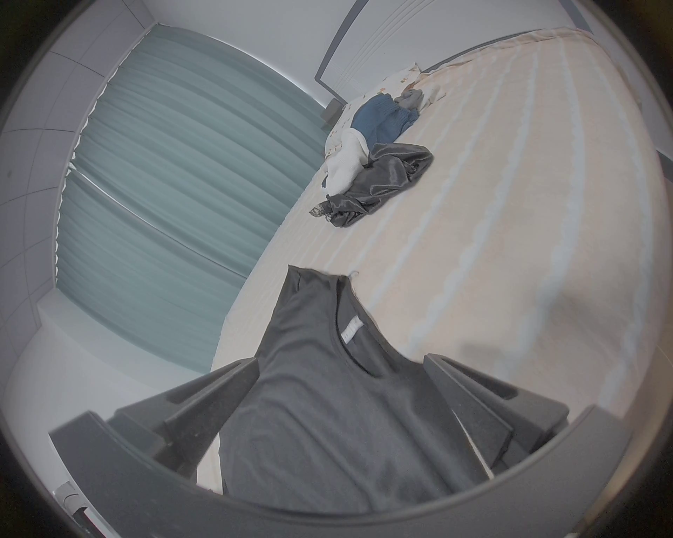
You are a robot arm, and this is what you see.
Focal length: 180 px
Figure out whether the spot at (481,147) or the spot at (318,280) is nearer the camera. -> The spot at (481,147).
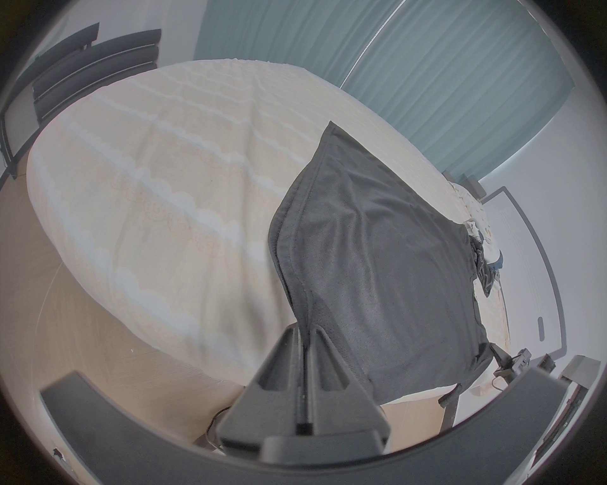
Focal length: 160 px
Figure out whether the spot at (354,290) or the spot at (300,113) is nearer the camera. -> The spot at (354,290).
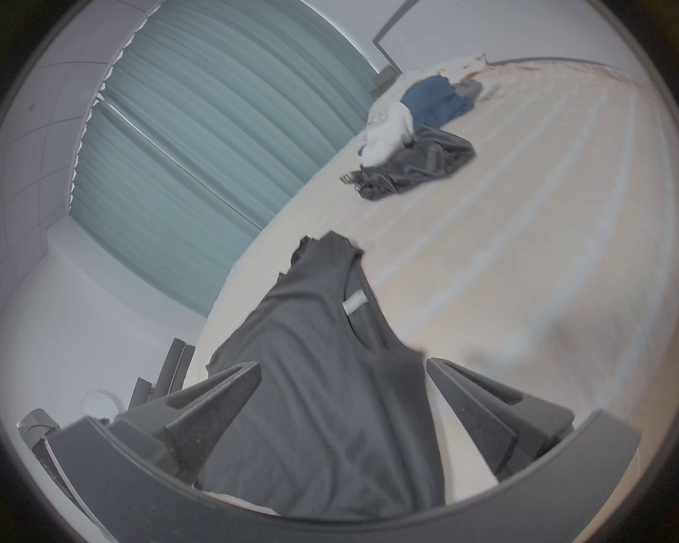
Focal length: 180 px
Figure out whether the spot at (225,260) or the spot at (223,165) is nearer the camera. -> The spot at (223,165).
